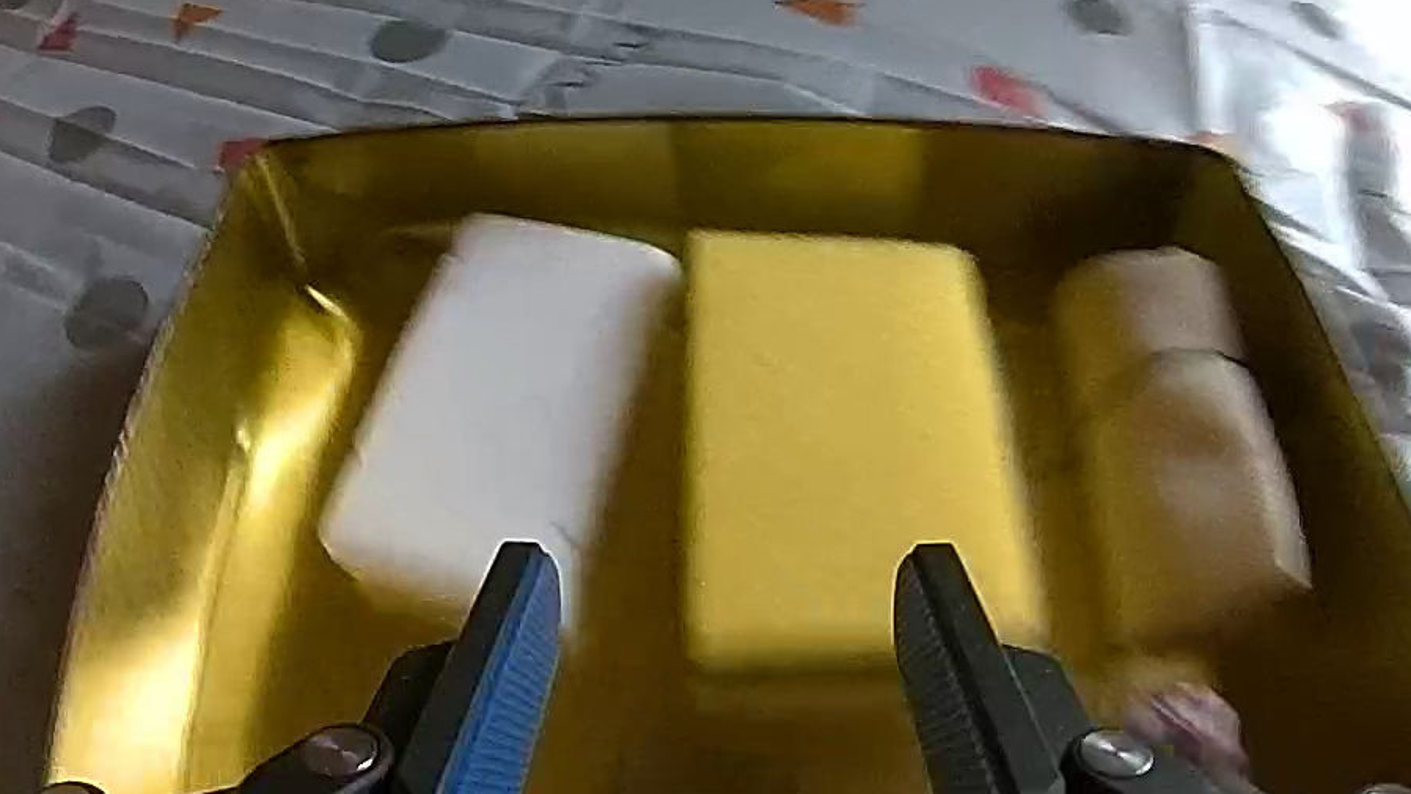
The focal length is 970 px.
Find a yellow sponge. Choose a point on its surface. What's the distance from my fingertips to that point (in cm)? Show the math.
Where the fingertips would meet: pixel (723, 560), depth ≈ 13.1 cm
Yellow sponge: pixel (846, 414), depth ≈ 20.7 cm
Ahead = object depth - fingertip depth = 20.7 - 13.1 = 7.6 cm
Right of the fingertips ≈ 2.6 cm
Down from the fingertips ≈ -1.2 cm
Distance = √(ahead² + right² + down²) = √(7.6² + 2.6² + (-1.2)²) = 8.1 cm
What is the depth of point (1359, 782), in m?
0.175
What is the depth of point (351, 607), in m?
0.206
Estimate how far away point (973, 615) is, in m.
0.096
